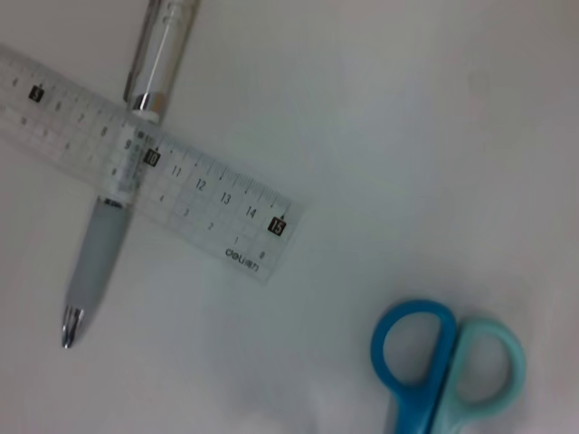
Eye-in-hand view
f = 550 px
Along the camera's viewing axis, point x=201, y=321 is 20 centimetres out.
The pen at x=117, y=215 sits 19 centimetres from the camera.
From the lens, point x=318, y=322 is about 19 centimetres away.
